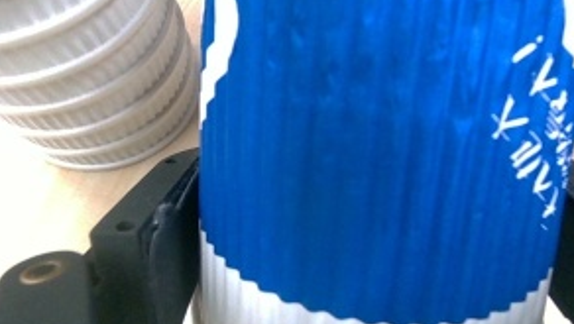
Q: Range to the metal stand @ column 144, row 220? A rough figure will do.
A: I can't see the metal stand here.
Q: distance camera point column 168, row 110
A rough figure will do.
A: The distance from the camera to point column 168, row 110 is 0.17 meters.
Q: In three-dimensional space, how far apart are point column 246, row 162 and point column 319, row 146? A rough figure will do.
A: The straight-line distance between point column 246, row 162 and point column 319, row 146 is 0.01 meters.
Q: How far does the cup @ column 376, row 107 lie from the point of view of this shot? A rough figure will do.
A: As far as I can tell, the cup @ column 376, row 107 is 0.05 meters from the camera.
